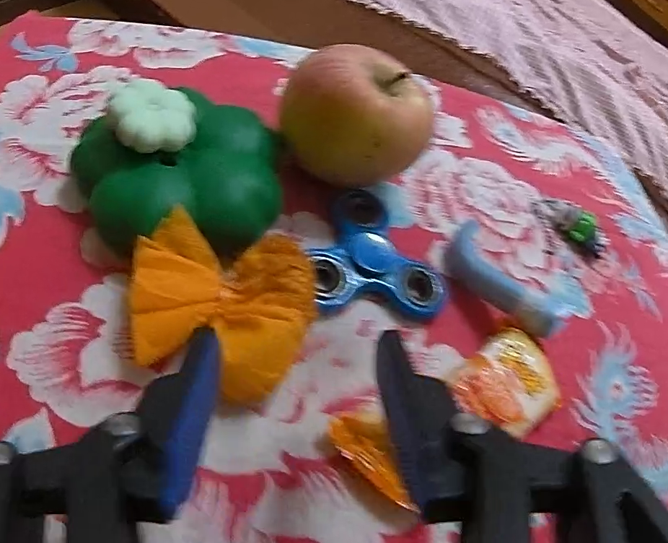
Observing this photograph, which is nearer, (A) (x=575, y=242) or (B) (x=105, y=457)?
(B) (x=105, y=457)

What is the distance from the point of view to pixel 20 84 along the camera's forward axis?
19.2cm

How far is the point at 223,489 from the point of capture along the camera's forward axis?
13.2cm

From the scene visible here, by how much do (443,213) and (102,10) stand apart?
143.4 cm

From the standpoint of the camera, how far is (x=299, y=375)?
0.163 meters

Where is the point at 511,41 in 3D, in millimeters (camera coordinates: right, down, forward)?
(310, -379, 636)

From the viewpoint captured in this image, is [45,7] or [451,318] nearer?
[451,318]

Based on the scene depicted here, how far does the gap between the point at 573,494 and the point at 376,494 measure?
0.299 feet

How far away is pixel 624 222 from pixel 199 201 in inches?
12.91

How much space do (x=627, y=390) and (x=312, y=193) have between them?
0.698 ft

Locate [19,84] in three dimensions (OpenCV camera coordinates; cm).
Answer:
(-18.2, -10.4, 19.2)

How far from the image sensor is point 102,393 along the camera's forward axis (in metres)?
0.134

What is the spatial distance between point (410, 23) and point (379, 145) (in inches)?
23.35

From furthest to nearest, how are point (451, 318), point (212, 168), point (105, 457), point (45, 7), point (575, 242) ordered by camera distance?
point (45, 7), point (575, 242), point (451, 318), point (212, 168), point (105, 457)

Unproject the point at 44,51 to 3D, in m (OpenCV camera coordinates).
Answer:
(-0.184, -0.136, 0.213)

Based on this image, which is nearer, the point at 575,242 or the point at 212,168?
the point at 212,168

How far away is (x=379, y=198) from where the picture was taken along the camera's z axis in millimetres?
215

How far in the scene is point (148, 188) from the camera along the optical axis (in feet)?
0.500

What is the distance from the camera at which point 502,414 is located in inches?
6.08

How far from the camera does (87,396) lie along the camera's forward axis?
132mm

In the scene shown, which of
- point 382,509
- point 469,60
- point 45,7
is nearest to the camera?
point 382,509

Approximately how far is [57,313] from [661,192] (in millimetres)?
776

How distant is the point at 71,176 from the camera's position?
6.85 inches
